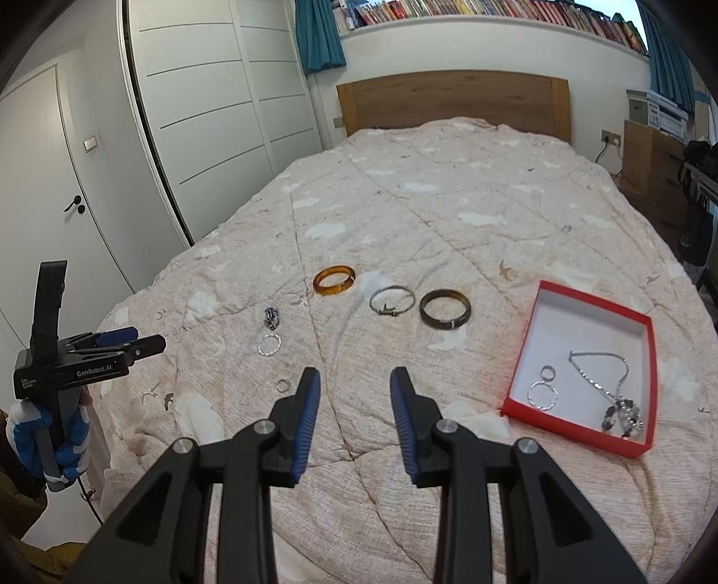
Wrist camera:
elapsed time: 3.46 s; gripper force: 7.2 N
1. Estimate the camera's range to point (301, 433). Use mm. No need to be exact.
79 millimetres.
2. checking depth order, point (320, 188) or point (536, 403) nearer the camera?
Point (536, 403).
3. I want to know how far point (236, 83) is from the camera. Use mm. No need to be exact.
1061 millimetres.
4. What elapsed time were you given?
The elapsed time is 3.46 s.
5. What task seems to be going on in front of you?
Jewellery seems to be getting sorted into an open box with grippers.
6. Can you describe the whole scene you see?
You are looking over a bed with a pale patterned cover and a wooden headboard, with bangles and other small pieces of jewellery spread out on it. A red-edged box holding more jewellery sits on the right, and a gloved hand with another gripper is on the left. Behind the bed are a row of books on a ledge and blue-green curtains, with white panelled doors to the left.
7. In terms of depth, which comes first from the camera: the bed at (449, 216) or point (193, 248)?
The bed at (449, 216).
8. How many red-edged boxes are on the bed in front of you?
There is one red-edged box on the bed.
